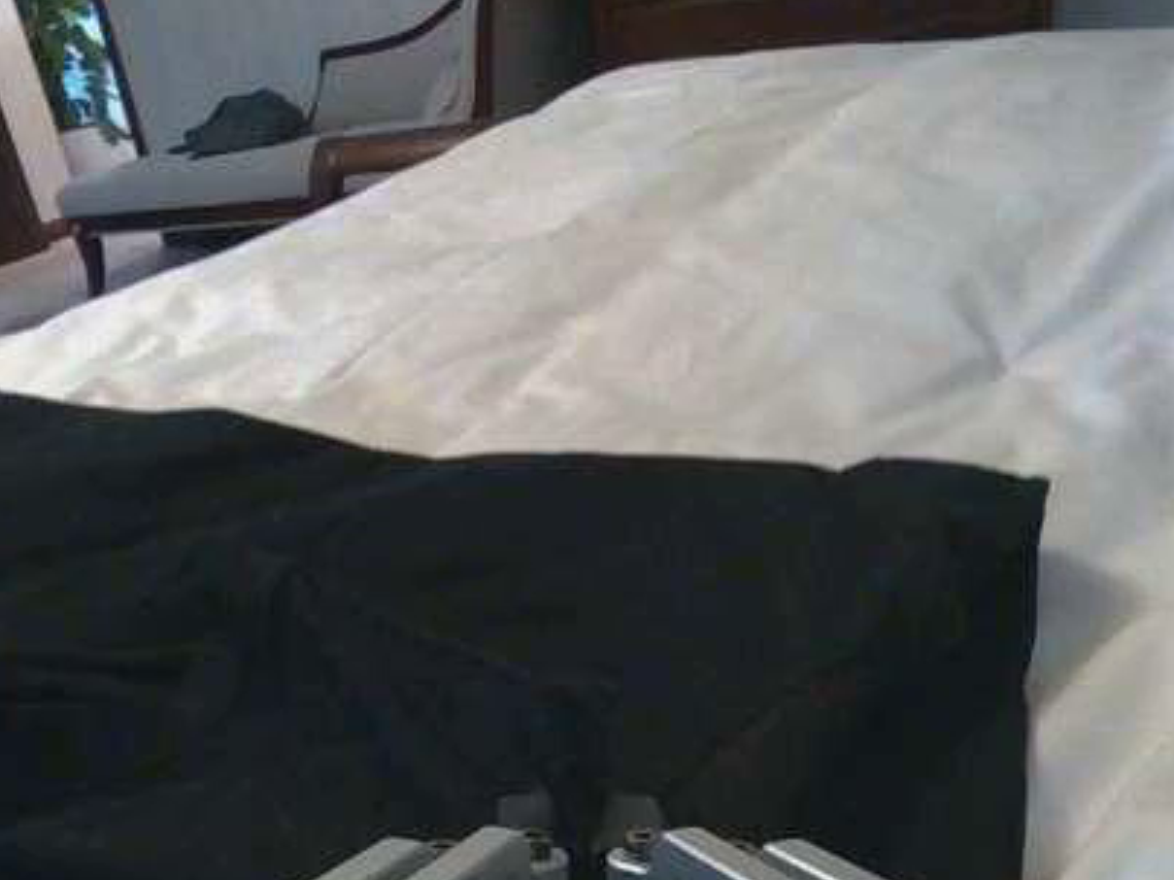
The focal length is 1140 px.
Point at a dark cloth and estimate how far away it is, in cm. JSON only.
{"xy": [249, 120], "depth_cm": 382.7}
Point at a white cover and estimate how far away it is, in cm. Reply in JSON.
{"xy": [1149, 269], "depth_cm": 55.7}
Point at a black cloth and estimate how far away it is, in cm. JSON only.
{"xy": [48, 683], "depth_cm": 30.2}
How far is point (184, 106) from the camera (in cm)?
427.5
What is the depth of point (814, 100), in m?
1.126
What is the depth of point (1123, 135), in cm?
78.3
